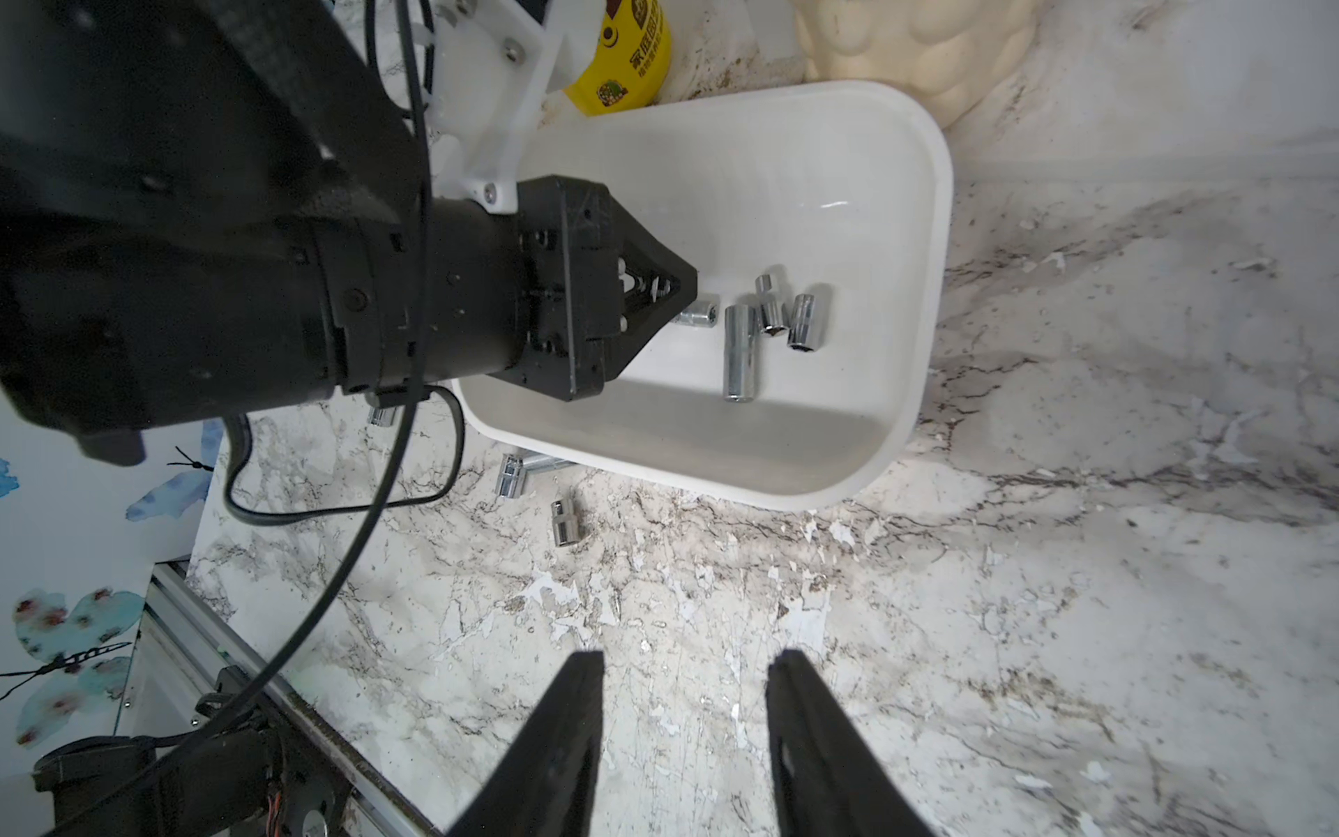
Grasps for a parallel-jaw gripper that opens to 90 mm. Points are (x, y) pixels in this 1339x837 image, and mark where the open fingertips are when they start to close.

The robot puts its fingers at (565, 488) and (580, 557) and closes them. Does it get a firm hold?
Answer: No

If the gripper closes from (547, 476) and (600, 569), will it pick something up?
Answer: No

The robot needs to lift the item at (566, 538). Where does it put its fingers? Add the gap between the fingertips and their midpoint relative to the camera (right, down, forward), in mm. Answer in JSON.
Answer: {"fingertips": [[544, 525], [601, 521]], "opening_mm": 45, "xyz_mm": [-62, 63, 296]}

